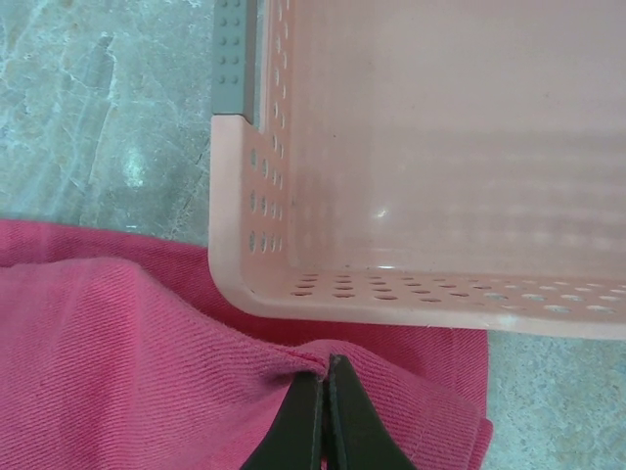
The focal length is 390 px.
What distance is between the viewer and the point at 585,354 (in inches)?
7.77

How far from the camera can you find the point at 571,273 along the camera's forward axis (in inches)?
7.71

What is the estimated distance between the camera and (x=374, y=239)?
201mm

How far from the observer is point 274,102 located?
169 millimetres

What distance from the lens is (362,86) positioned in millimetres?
202

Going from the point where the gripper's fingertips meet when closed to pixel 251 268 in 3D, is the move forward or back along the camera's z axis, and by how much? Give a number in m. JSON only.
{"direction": "forward", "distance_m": 0.038}

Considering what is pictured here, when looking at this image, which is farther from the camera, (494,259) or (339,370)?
(494,259)

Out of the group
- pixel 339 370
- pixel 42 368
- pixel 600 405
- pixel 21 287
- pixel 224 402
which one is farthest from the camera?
pixel 600 405

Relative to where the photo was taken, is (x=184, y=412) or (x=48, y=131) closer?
(x=184, y=412)

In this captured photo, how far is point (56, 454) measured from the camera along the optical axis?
14.0 centimetres

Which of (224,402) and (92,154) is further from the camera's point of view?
(92,154)

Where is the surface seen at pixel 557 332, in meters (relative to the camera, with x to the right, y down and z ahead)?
(0.074, 0.030, 0.118)

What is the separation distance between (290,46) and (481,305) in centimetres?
15.4

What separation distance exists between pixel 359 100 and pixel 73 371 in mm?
176

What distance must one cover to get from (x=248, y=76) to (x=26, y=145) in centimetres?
16.2

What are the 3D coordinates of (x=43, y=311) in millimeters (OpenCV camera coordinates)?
(-111, 31, 155)

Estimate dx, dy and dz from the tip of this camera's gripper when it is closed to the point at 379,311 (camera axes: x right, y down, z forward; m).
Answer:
(0.018, -0.011, 0.026)

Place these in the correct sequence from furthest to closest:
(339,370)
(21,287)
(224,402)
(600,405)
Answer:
1. (600,405)
2. (21,287)
3. (224,402)
4. (339,370)

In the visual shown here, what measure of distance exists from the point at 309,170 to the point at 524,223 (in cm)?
11.5

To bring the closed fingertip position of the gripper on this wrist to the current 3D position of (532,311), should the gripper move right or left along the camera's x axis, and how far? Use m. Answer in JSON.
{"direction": "right", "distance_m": 0.069}

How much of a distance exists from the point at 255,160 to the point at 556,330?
0.114 m

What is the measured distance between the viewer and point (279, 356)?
0.096 meters

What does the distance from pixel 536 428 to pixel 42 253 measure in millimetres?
277

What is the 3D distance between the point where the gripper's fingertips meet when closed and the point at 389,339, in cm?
9.6

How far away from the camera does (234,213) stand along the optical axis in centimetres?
12.3

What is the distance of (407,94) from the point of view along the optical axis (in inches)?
7.90

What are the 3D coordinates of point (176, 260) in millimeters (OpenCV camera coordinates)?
(-75, 13, 205)
